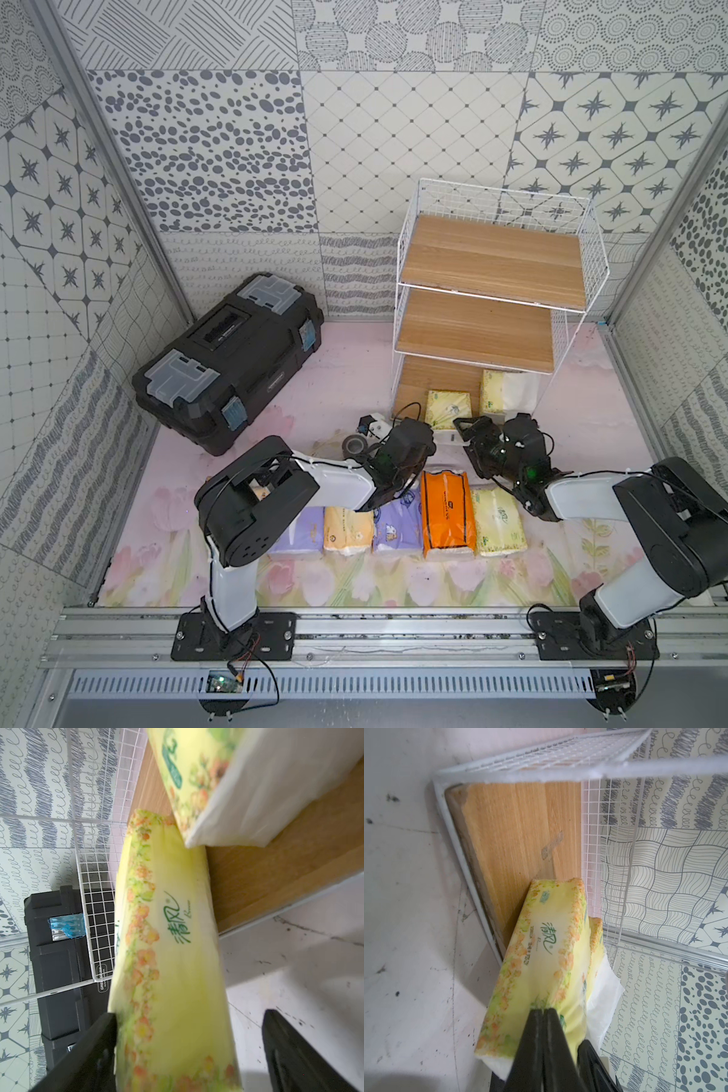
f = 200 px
Prompt: For this image, determine the depth of the big black toolbox @ x=57, y=933. Give it in centimetres.
Response: About 42.2cm.

Prompt: The gripper must shift which way to line up with the big black toolbox @ x=57, y=933, left or right?
Response: Going by the photo, left.

